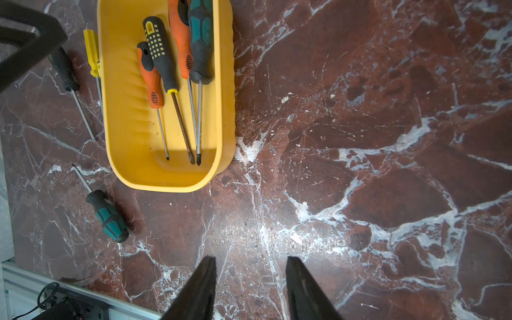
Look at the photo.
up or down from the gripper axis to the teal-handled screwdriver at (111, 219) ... down
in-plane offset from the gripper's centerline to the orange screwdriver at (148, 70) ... left: 14.3 centimetres, then up: 8.1 centimetres
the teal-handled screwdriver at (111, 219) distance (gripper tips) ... 31.0 centimetres
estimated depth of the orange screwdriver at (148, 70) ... 25.0 centimetres
